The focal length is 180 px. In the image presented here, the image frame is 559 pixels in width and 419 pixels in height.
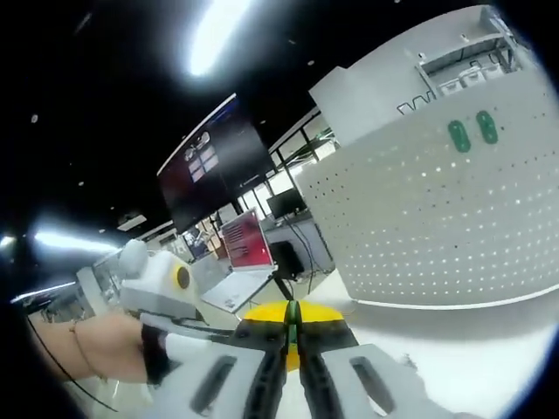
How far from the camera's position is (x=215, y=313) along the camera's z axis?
240.2 cm

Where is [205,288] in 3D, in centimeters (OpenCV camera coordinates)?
(-186.2, 162.8, 351.7)

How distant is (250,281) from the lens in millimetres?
673

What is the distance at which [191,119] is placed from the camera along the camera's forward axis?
2.199m

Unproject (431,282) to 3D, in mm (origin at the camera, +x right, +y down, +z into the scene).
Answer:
(268, 129, 257)

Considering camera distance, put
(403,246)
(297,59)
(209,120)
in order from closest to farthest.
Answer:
(403,246)
(209,120)
(297,59)

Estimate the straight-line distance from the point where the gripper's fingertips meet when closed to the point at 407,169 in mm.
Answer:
230

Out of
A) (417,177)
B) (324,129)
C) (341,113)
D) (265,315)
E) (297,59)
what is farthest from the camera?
(324,129)

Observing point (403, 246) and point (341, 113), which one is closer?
point (403, 246)

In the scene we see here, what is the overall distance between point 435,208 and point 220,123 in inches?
27.20

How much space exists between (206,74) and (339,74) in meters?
1.922

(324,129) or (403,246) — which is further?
(324,129)

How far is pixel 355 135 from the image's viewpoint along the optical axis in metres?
2.460

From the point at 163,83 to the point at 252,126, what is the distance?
1.867 m

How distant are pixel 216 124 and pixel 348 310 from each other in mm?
756

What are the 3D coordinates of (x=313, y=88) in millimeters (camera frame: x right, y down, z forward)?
(373, -2095, 2548)

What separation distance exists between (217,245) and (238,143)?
14.239ft

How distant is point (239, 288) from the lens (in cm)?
65.7

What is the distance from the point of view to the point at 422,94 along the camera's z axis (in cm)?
160.0

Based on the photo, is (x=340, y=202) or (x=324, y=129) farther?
(x=324, y=129)

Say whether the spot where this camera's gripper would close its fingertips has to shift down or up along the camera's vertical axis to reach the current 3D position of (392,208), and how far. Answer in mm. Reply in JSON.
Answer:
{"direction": "up", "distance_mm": 66}

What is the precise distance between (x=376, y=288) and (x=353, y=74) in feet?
9.814

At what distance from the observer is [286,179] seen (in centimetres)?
506.9

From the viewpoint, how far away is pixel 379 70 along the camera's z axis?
1.830m

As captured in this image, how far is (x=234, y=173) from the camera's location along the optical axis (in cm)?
61.7

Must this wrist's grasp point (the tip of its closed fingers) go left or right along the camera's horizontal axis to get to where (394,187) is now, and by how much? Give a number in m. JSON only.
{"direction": "right", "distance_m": 0.154}

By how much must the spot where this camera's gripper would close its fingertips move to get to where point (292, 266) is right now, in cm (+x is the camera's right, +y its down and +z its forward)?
(1.1, 71.3, 251.5)
